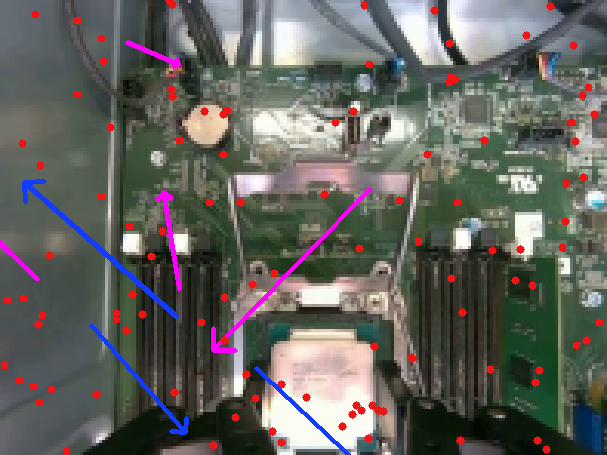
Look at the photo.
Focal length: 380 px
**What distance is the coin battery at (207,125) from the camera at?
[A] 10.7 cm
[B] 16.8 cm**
B

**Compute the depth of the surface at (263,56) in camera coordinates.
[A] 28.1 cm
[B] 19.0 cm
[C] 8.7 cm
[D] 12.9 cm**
B

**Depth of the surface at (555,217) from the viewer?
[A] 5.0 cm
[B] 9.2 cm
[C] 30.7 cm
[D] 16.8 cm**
D

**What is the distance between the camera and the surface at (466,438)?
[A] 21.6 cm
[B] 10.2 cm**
B

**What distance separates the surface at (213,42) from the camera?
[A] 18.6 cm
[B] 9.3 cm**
A

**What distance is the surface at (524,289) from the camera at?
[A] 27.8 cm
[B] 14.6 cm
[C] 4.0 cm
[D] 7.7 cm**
B

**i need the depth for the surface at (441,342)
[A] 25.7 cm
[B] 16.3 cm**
B

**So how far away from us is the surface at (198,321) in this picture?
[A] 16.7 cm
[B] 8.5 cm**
A

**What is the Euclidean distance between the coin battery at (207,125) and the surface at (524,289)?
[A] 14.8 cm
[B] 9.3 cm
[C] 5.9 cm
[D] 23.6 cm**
A

